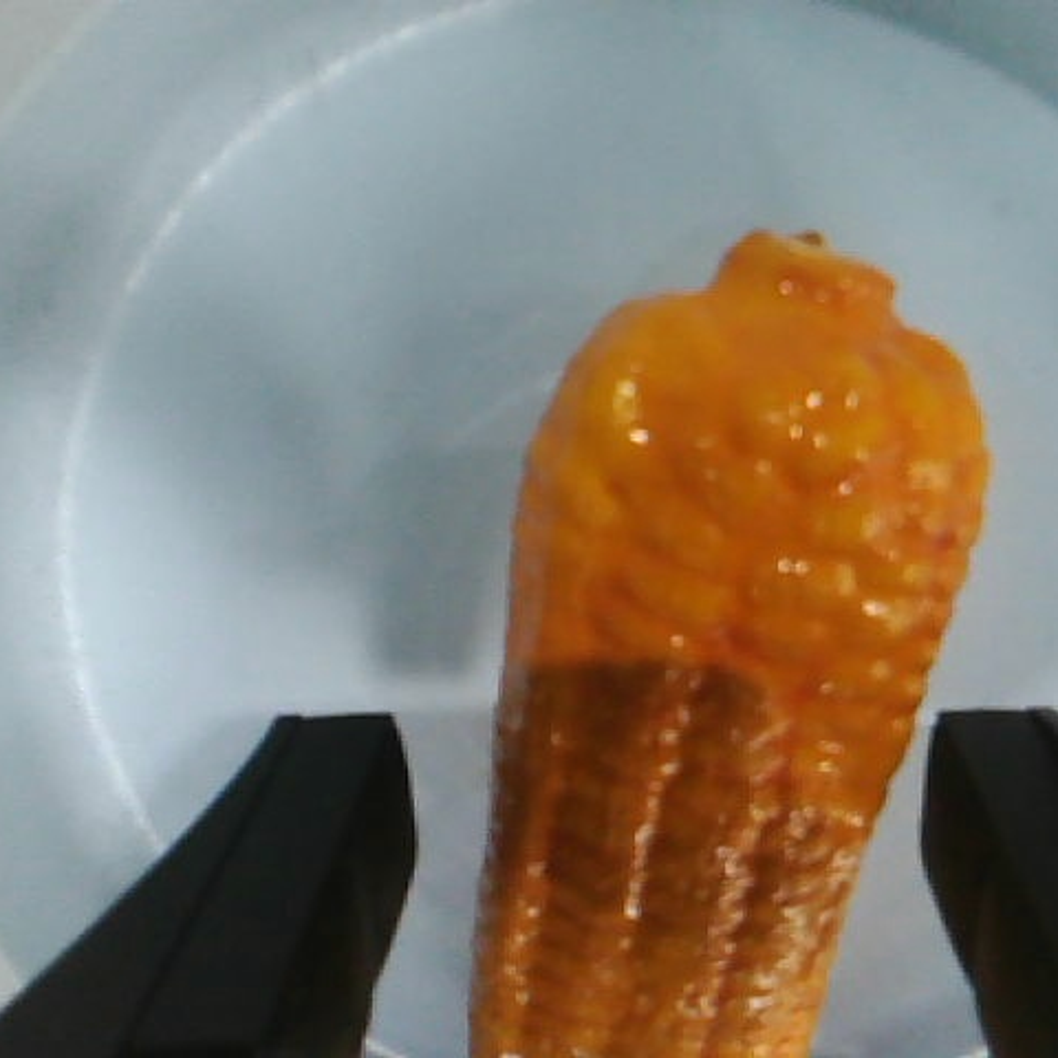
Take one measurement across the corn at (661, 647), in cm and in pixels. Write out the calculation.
True size ~ 4.1 cm
Edge pixels: (507, 634), (926, 672)
Apparent size = sqrt((926 - 507)**2 + (672 - 634)**2) = 421 px
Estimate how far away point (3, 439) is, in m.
0.133
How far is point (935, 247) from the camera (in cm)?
12.7
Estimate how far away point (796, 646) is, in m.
0.098
